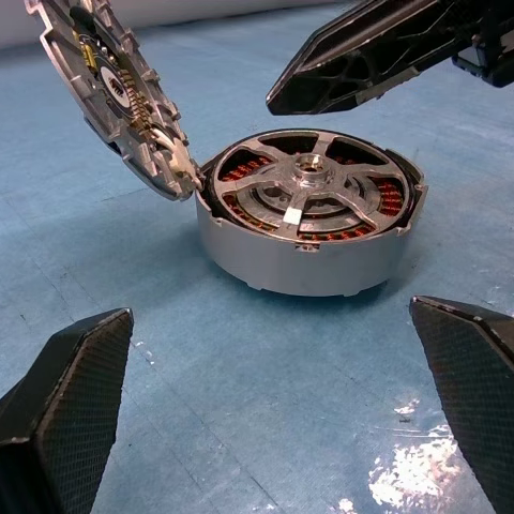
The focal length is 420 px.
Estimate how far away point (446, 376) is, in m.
0.090
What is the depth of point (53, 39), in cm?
10.7
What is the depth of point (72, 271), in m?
0.180
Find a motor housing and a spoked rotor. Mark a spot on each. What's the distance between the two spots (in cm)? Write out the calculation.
Motor housing: at (306, 262), depth ≈ 14.6 cm
Spoked rotor: at (312, 193), depth ≈ 16.4 cm
Offset in the image plane ≈ 2.7 cm
Depth offset = 16.4 - 14.6 = 1.8 cm
Total distance = sqrt(offset in the image plane^2 + depth offset^2) = sqrt(2.7^2 + 1.8^2) = 3.2 cm
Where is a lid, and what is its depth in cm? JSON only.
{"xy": [115, 90], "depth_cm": 14.5}
